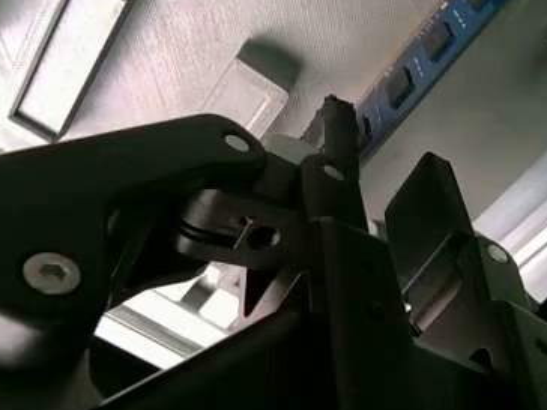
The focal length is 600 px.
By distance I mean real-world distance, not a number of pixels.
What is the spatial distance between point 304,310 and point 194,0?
104 mm

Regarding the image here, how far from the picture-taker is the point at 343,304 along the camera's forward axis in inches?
3.26

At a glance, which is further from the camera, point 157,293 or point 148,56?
point 157,293

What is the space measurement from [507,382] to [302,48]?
108mm

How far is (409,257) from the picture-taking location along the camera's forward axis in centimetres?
13.6

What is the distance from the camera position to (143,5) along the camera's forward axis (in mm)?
163

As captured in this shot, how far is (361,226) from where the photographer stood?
105mm

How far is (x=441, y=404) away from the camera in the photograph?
0.261 feet

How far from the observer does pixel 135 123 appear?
0.602 ft

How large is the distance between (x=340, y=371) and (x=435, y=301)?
0.059 m

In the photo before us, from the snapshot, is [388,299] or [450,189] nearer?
[388,299]

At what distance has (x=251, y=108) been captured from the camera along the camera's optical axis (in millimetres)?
164

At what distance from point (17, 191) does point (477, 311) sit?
0.256ft

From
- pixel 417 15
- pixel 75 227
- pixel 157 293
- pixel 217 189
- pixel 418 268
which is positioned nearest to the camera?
pixel 75 227

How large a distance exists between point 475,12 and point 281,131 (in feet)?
0.223

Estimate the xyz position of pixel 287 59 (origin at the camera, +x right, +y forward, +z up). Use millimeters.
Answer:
(4, 166, 41)

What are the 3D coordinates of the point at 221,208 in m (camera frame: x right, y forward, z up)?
(-0.009, 0.110, -0.001)

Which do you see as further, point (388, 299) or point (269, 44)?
point (269, 44)

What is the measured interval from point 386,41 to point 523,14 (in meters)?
0.037

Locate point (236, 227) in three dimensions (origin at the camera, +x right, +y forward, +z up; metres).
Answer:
(-0.007, 0.114, -0.004)

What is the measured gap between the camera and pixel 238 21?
162 millimetres

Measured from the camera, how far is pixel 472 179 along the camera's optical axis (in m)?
0.179

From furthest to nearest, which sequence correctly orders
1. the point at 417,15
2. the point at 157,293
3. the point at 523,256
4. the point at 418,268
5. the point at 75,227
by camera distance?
the point at 157,293 > the point at 523,256 > the point at 417,15 > the point at 418,268 > the point at 75,227
